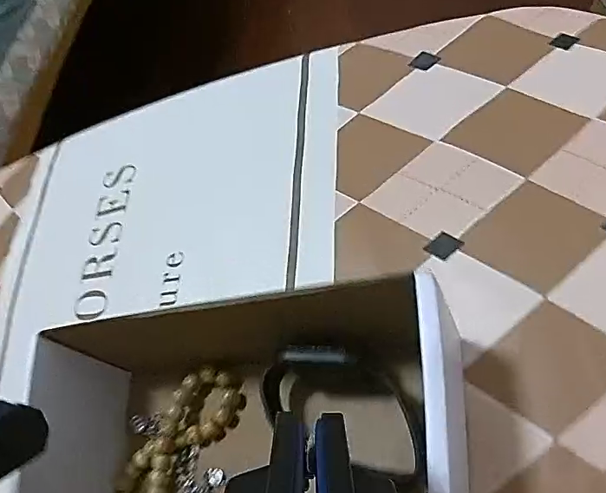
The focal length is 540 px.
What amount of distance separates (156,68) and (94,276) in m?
1.020

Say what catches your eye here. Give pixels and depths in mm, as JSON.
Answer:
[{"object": "checkered beige cloth", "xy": [555, 240], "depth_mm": 217}]

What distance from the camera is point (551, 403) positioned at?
18.8 centimetres

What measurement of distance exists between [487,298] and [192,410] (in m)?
0.146

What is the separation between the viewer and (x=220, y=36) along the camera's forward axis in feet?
3.832

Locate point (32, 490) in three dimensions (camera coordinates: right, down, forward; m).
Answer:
(-0.119, 0.104, 0.194)

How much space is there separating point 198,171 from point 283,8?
3.085 ft

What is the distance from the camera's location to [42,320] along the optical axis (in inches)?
12.92

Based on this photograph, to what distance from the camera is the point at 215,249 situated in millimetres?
290

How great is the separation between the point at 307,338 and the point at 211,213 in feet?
0.401

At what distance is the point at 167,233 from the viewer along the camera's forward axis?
31.1cm

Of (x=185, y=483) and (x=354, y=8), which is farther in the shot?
(x=354, y=8)

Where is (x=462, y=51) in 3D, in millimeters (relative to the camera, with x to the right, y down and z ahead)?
(90, -113, 284)

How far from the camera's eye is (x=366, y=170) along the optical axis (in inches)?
10.76

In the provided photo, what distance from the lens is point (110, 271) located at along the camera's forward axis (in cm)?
31.9

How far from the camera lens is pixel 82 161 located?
0.386 m

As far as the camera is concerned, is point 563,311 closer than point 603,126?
Yes

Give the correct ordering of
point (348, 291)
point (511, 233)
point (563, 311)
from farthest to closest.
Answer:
1. point (511, 233)
2. point (563, 311)
3. point (348, 291)
